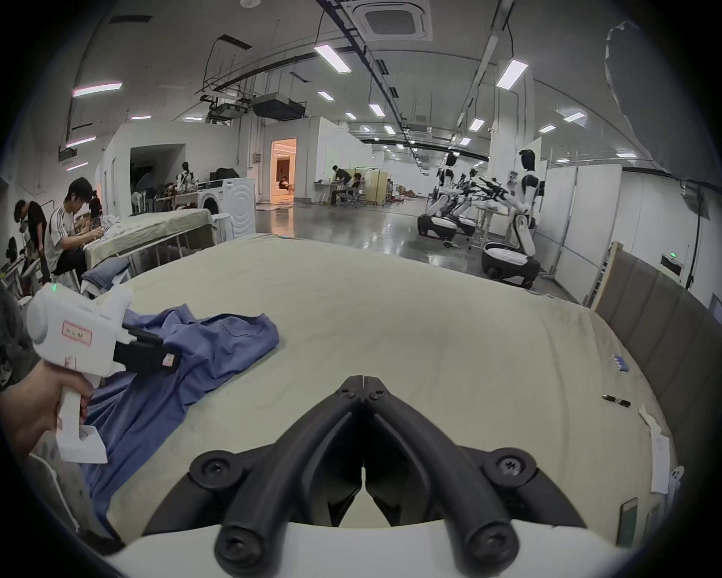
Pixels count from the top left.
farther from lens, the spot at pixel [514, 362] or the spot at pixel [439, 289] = spot at pixel [439, 289]
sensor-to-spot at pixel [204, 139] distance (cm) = 437
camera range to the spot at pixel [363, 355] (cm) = 39
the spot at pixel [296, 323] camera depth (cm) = 45
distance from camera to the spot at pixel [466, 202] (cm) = 420
